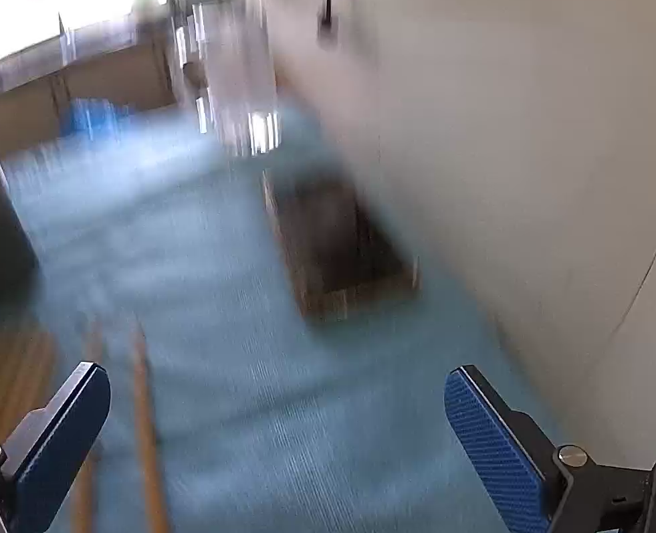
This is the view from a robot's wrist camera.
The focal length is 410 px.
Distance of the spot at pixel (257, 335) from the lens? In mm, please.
The depth is 245 millimetres.
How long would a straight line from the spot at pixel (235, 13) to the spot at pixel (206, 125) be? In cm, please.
Somewhere around 15.8 centimetres.
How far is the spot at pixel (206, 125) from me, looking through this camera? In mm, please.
Estimated at 505 millimetres.
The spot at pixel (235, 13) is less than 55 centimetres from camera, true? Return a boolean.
true
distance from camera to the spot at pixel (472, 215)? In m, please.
The camera is 0.437 metres from the spot at pixel (472, 215).
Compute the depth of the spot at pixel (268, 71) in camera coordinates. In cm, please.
Approximately 42.4 centimetres.
